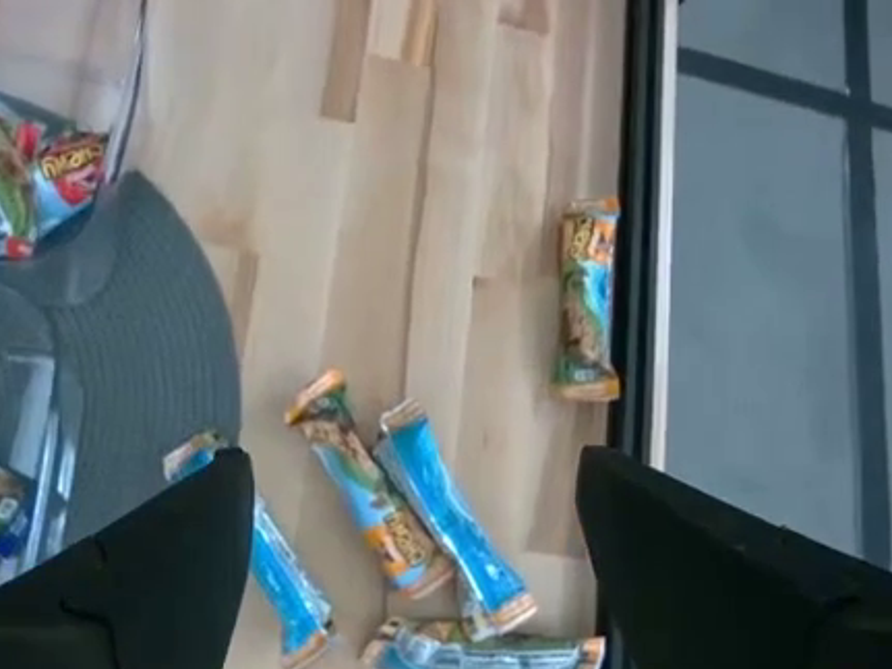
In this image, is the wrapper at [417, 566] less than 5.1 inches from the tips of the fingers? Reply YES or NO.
NO

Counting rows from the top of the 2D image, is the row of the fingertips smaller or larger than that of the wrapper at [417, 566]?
smaller

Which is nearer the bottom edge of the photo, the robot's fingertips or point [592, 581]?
point [592, 581]

